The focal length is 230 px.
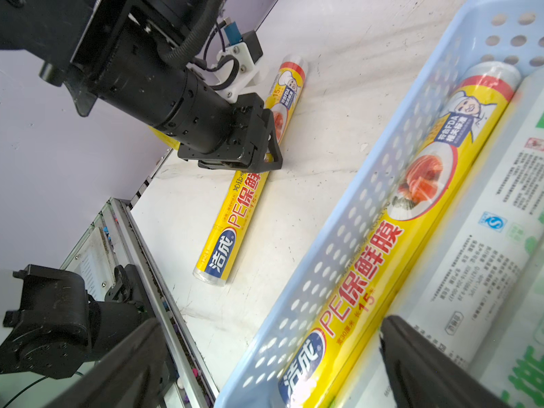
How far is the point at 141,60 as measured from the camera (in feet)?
0.525

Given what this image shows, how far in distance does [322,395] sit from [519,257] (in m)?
0.147

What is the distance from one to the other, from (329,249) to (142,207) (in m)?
0.407

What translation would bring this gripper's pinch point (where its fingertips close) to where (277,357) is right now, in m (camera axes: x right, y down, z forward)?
(0.004, 0.059, 0.079)

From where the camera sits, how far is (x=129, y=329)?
0.941 feet

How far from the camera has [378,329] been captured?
16.3 centimetres

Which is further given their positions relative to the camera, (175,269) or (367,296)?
(175,269)

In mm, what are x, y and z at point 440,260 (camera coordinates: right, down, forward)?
(109, 34, 149)

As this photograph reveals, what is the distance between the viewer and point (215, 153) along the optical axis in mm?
237

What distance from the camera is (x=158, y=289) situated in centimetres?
33.9

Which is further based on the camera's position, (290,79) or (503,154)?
(290,79)

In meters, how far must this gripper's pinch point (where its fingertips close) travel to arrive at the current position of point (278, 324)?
0.067

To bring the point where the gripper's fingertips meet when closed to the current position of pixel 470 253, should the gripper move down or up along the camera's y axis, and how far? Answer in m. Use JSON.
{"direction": "up", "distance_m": 0.020}

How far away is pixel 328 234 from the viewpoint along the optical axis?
0.156 m

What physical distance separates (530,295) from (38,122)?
624mm

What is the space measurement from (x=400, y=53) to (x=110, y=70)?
1.010ft

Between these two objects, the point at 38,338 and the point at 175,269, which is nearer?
the point at 38,338

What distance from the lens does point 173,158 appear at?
1.489 feet

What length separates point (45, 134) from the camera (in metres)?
0.395

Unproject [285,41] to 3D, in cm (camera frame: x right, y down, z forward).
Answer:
(2.4, -27.7, 41.3)

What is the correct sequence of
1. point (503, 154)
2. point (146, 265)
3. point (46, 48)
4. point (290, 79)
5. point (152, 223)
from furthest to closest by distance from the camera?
point (152, 223) > point (146, 265) > point (290, 79) > point (503, 154) > point (46, 48)

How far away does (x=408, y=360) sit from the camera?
0.076 metres

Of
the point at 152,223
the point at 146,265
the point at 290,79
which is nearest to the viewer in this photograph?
the point at 290,79

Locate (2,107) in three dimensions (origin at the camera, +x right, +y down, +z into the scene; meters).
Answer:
(-0.423, -0.141, 0.351)

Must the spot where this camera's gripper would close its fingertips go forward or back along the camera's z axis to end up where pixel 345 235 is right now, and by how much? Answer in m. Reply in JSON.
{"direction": "forward", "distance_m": 0.077}

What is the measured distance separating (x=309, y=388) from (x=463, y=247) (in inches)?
5.33
